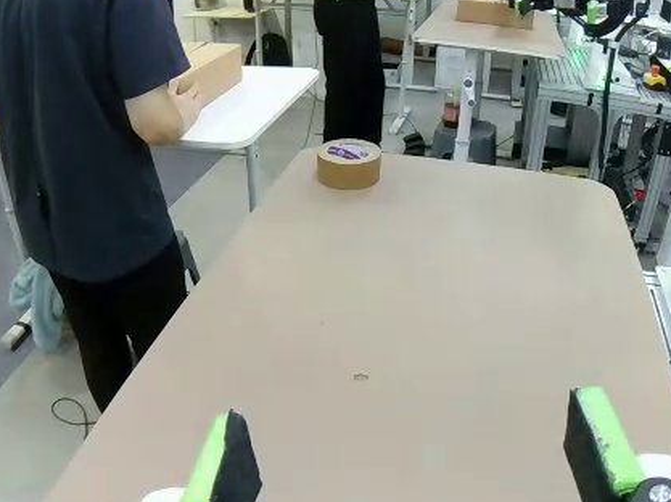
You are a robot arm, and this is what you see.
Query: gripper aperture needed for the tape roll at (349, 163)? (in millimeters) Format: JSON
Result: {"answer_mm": 108}
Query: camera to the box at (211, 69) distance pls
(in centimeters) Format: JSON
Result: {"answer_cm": 134.0}
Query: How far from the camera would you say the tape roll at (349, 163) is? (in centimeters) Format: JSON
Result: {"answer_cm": 94.9}
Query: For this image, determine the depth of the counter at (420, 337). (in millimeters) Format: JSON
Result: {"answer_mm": 663}
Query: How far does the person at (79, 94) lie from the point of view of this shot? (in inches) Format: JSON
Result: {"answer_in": 32.1}
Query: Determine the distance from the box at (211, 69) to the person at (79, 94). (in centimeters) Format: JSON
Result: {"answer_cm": 56.3}
